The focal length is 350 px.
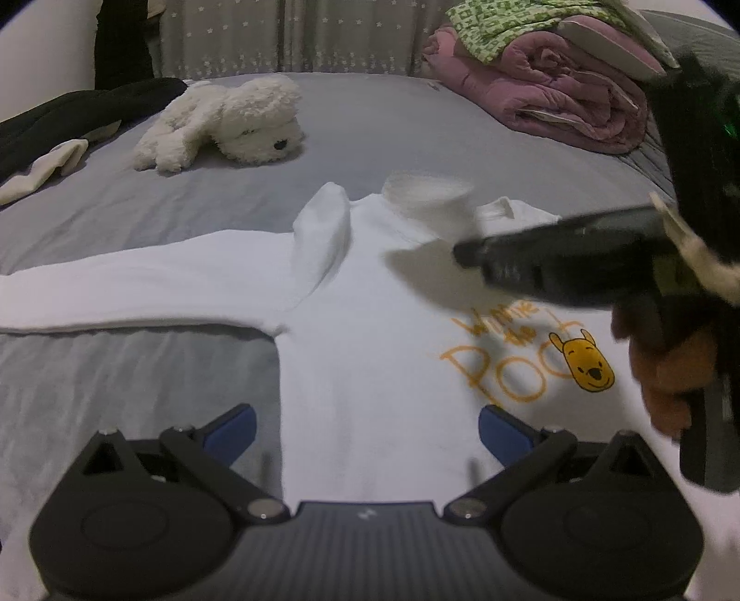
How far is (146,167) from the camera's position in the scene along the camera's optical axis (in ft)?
1.247

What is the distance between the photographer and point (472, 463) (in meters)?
0.166

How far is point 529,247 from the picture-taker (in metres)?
0.115

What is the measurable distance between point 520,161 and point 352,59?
5.853 ft

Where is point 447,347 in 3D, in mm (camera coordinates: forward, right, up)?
(217, 51, -13)

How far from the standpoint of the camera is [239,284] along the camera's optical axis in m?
0.232

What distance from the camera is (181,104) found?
0.396 metres

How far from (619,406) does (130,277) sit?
38.5cm

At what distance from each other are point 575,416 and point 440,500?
0.349 ft

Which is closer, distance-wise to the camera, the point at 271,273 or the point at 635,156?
the point at 271,273

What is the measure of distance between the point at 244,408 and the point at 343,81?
1.076m

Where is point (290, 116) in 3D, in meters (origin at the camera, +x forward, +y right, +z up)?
(0.379, -0.099, 0.272)

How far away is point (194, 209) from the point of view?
12.16 inches

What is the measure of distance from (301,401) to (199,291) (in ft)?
0.374

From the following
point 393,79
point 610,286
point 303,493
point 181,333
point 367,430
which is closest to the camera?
point 610,286

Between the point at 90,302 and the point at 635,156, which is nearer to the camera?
the point at 90,302

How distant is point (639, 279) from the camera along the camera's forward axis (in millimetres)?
85

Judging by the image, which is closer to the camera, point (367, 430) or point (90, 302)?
point (367, 430)

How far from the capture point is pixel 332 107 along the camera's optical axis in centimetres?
60.9

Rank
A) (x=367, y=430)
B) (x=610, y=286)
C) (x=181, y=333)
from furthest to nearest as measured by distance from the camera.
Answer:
(x=181, y=333), (x=367, y=430), (x=610, y=286)

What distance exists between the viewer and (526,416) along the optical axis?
18.6 centimetres

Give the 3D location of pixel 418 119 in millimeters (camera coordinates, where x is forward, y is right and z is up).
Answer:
(598, 102, 416)

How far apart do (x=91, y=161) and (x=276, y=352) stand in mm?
603
